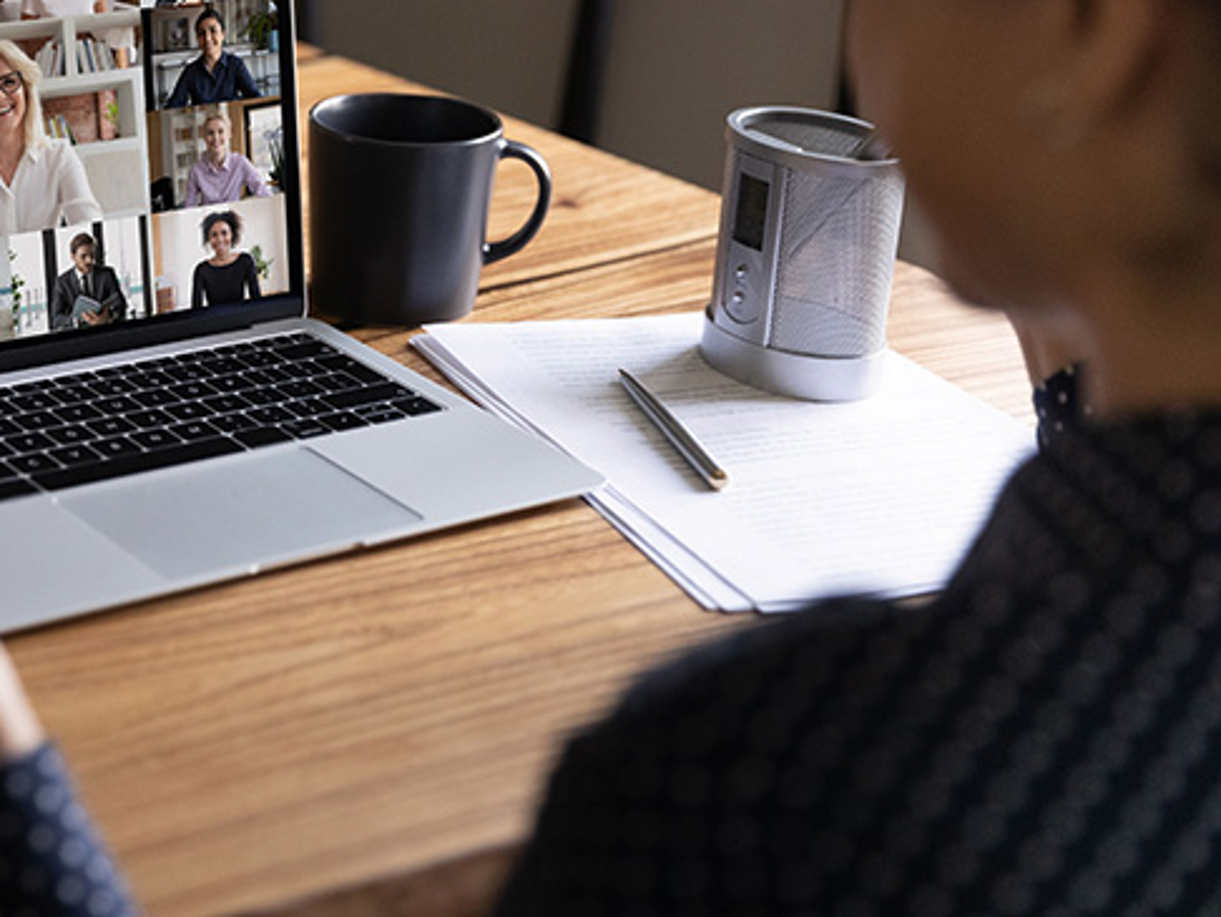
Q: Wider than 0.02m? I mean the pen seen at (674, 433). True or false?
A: false
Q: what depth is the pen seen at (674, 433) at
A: 1.24m
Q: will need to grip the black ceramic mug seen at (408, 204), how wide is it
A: 0.10m
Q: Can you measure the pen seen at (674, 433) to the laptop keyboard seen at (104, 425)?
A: 0.23m
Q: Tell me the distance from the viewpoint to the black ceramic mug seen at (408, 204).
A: 1.32m
